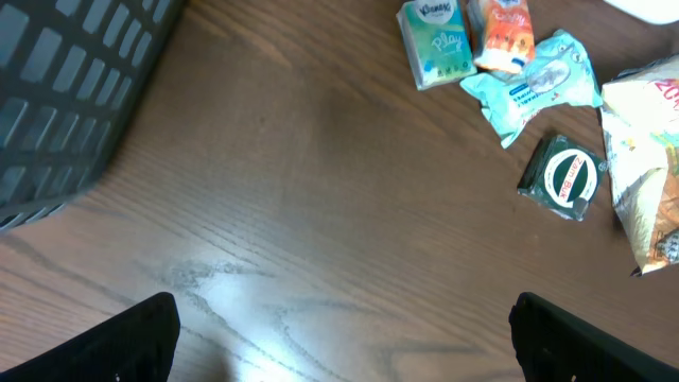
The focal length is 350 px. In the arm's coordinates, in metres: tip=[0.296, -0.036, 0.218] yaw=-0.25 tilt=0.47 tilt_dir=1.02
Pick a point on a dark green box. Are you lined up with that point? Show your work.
Dark green box: pixel (562, 178)
Spot straight below the gripper: (305, 225)
Error right in the picture ≈ 0.241 m
Error up in the picture ≈ 0.045 m
Picture right, in the arm's axes = (cos(yaw), sin(yaw)) = (cos(-0.25), sin(-0.25)) = (0.969, -0.247)
Picture up, in the arm's axes = (-sin(yaw), cos(yaw)) = (0.247, 0.969)
Move = error right × picture right + error up × picture up = 0.241 × (0.969, -0.247) + 0.045 × (0.247, 0.969) = (0.245, -0.016) m
New position = tip + move = (0.296, -0.036) + (0.245, -0.016) = (0.541, -0.052) m
Length of the move = √(0.245² + (-0.016)²) = 0.246 m
Lined up (within 0.02 m)? 0.246 ≥ 0.02, so no
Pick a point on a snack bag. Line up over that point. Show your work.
Snack bag: pixel (499, 16)
Spot straight below the gripper: (305, 225)
Error right in the picture ≈ 0.160 m
Error up in the picture ≈ 0.181 m
Picture right, in the arm's axes = (cos(yaw), sin(yaw)) = (cos(-0.25), sin(-0.25)) = (0.969, -0.247)
Picture up, in the arm's axes = (-sin(yaw), cos(yaw)) = (0.247, 0.969)
Move = error right × picture right + error up × picture up = 0.160 × (0.969, -0.247) + 0.181 × (0.247, 0.969) = (0.200, 0.136) m
New position = tip + move = (0.296, -0.036) + (0.200, 0.136) = (0.496, 0.100) m
Length of the move = √(0.200² + 0.136²) = 0.242 m
Already lined up (within 0.02 m)? 0.242 ≥ 0.02, so no
